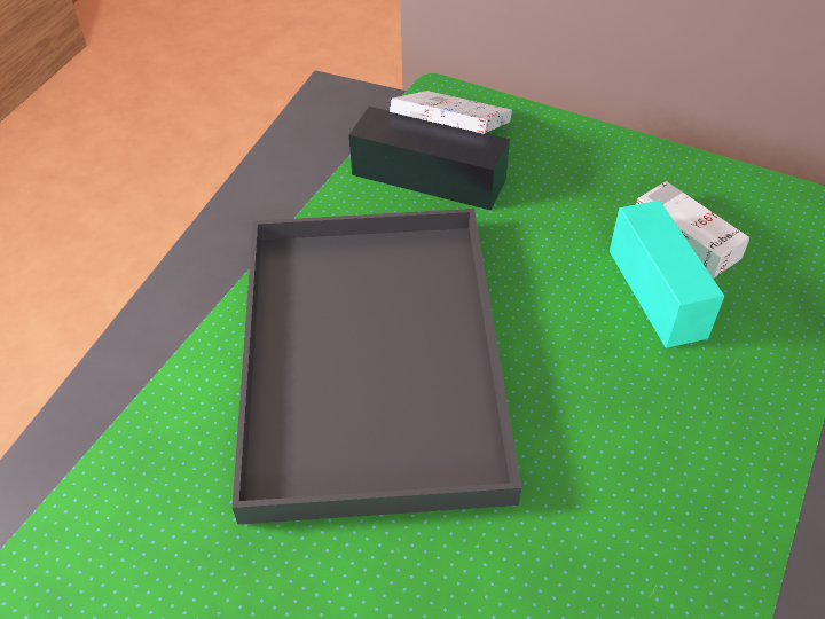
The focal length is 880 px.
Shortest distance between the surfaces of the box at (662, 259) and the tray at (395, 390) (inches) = 4 inches
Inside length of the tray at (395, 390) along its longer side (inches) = 9 inches
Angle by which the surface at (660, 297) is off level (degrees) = 90°
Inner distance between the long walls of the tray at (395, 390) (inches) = 6 inches
